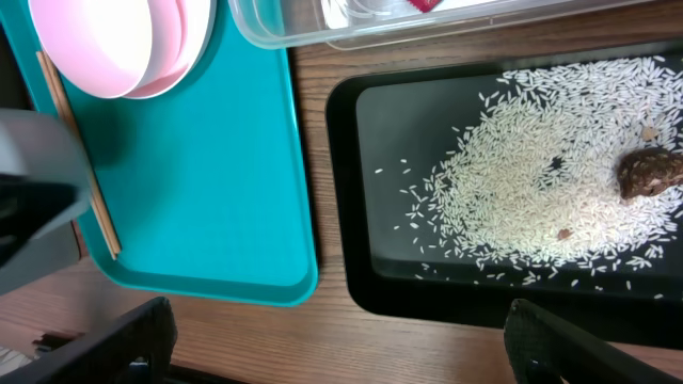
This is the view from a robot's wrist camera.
- the black tray at (395,110) L/R: Right.
- fingertip plane to the black tray at (395,110): 19.1 cm.
